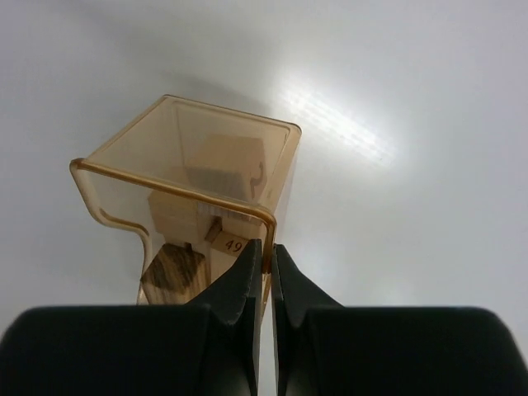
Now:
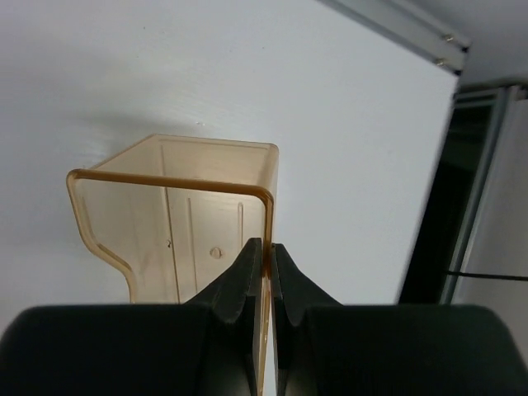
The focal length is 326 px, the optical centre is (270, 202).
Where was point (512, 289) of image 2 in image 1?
out of view
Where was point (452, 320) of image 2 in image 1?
on the gripper
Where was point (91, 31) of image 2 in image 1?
out of view
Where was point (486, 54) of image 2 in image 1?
out of view
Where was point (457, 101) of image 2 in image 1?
out of view
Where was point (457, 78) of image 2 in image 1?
out of view
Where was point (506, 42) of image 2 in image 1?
out of view
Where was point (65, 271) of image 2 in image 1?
[488, 65]
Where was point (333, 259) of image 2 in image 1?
out of view
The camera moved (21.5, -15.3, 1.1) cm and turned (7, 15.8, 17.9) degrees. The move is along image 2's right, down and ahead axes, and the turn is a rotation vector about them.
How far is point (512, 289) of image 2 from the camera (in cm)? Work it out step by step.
Match in image 1: out of view, so can't triangulate
Depth by eye ≈ 47.8 cm
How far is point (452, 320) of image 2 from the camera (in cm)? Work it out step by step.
Match in image 1: it moves with the camera, so can't triangulate
Depth by eye ≈ 3.3 cm
